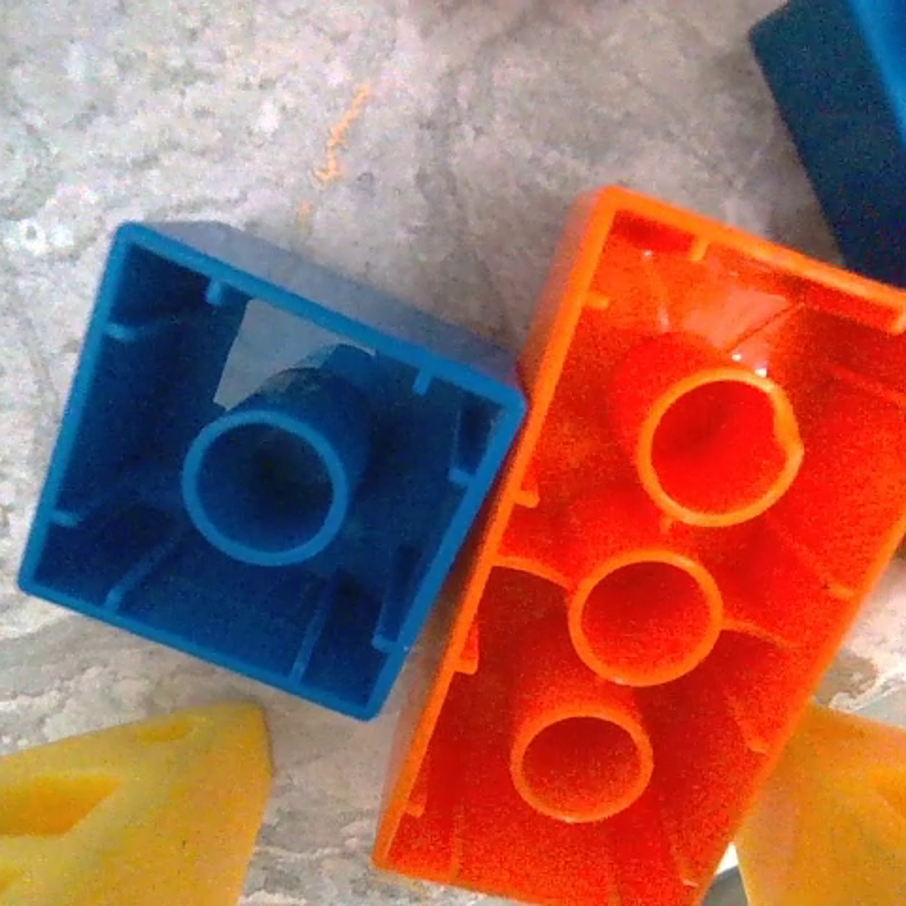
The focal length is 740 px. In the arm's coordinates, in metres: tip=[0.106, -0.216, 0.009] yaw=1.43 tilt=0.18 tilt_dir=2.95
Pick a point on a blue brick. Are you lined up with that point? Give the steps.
Blue brick: at (265, 495)
Where the gripper would land: (491, 732)
Gap right in the picture: about -0.021 m
Gap up in the picture: about 0.036 m
Picture right, in the arm's axes = (cos(yaw), sin(yaw)) = (cos(1.43), sin(1.43)) = (0.140, 0.990)
Picture up, in the arm's axes = (-sin(yaw), cos(yaw)) = (-0.990, 0.140)
Move = gap right * picture right + gap up * picture up = -0.021 * (0.140, 0.990) + 0.036 * (-0.990, 0.140) = (-0.039, -0.016) m
Goal = tip + move = (0.106, -0.216) + (-0.039, -0.016) = (0.067, -0.232) m
Length of the move = sqrt((-0.039)^2 + (-0.016)^2) = 0.042 m
Lined up (within 0.02 m)? 0.042 >= 0.02, so no
